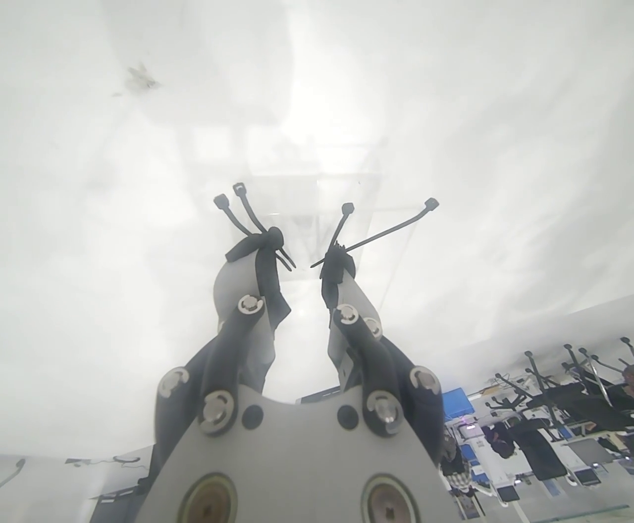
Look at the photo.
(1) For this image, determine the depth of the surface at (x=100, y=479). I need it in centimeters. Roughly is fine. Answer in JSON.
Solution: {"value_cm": 280}
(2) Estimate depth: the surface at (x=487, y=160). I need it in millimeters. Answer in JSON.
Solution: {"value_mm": 143}
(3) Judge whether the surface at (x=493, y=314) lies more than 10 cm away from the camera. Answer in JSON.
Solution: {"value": true}
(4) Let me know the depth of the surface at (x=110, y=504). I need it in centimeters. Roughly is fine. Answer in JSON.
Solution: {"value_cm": 286}
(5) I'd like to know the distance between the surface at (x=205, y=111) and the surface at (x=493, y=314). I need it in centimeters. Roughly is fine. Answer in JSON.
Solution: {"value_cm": 36}
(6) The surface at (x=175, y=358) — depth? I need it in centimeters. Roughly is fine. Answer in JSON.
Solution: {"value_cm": 24}
